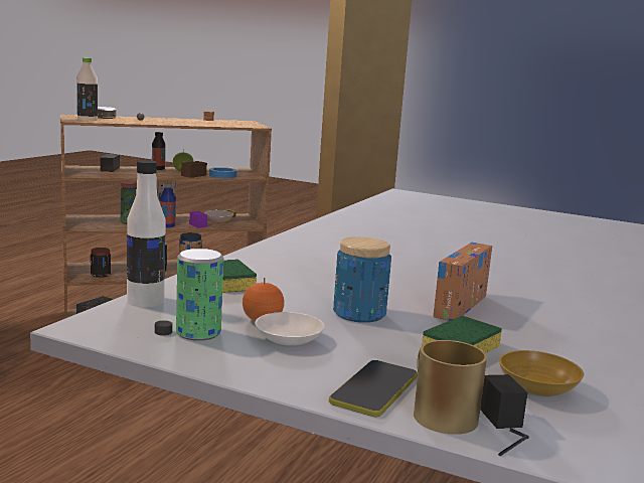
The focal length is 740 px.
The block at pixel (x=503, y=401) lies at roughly 0.86 metres from the camera.
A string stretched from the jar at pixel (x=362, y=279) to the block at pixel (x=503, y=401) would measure 0.36 metres.
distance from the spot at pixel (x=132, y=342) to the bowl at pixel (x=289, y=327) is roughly 0.23 metres
